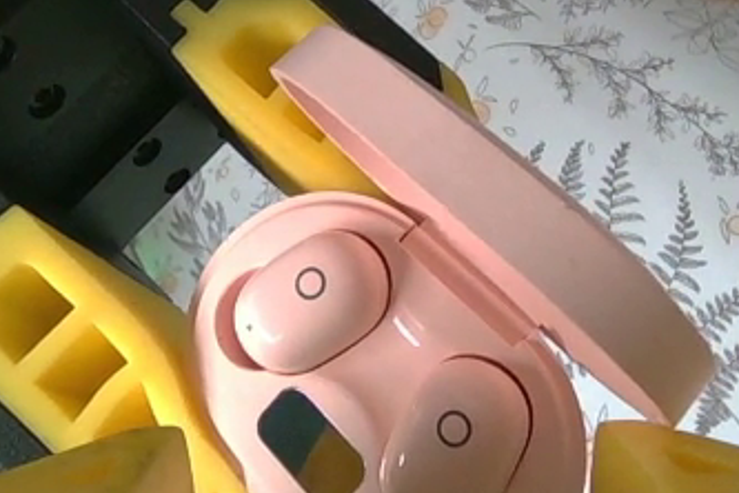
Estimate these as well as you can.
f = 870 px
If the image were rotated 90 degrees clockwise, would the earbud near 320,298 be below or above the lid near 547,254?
above

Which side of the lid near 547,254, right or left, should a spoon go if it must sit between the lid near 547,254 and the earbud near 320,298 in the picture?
left

